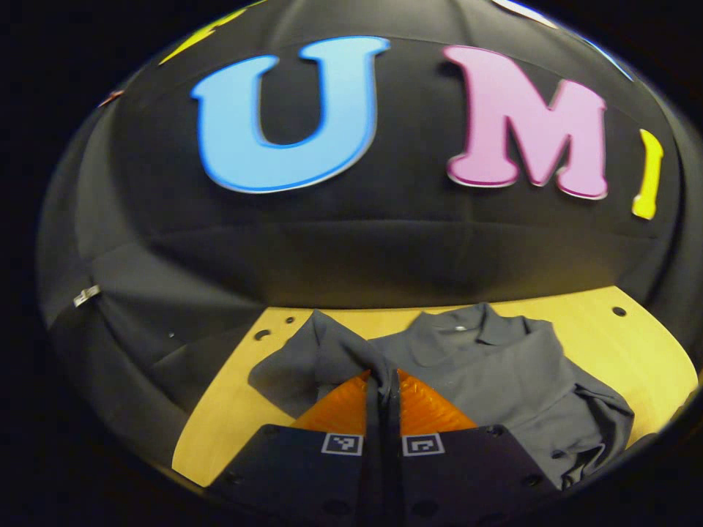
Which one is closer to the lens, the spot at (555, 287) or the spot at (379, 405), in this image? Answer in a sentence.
Looking at the spot at (555, 287) and the spot at (379, 405), the camera sits closer to the spot at (379, 405).
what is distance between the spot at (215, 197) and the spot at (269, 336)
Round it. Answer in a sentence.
Between the spot at (215, 197) and the spot at (269, 336), the distance is 0.35 m.
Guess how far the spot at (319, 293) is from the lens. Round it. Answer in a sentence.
The distance from the camera to the spot at (319, 293) is 0.53 m.
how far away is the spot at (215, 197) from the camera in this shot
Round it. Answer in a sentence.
The spot at (215, 197) has a depth from the camera of 0.38 m.
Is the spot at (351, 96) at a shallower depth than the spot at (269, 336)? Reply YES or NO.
YES
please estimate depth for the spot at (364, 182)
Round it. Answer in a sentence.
From the lens, the spot at (364, 182) is about 0.34 m away.
